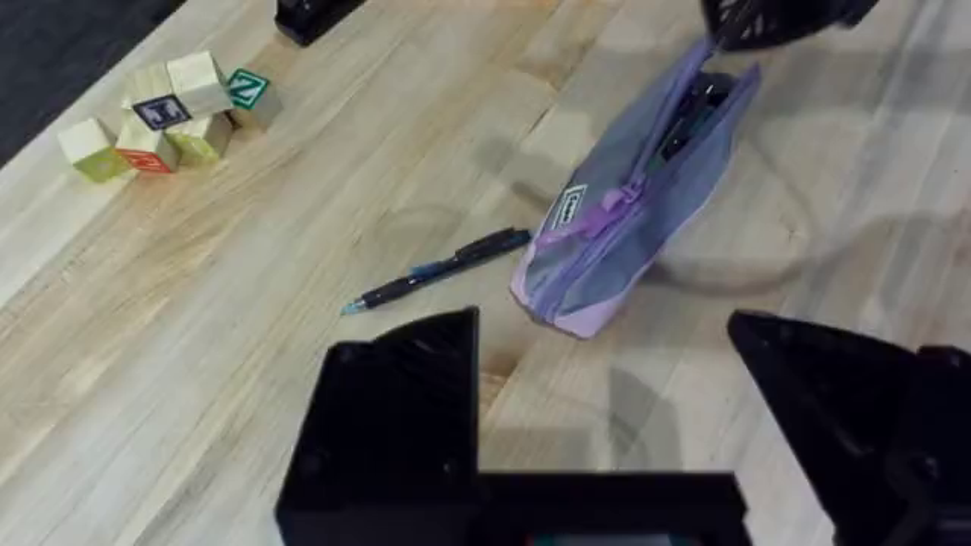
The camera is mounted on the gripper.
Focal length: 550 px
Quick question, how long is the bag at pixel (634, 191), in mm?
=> 210
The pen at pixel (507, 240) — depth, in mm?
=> 400
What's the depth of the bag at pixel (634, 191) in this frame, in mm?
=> 309
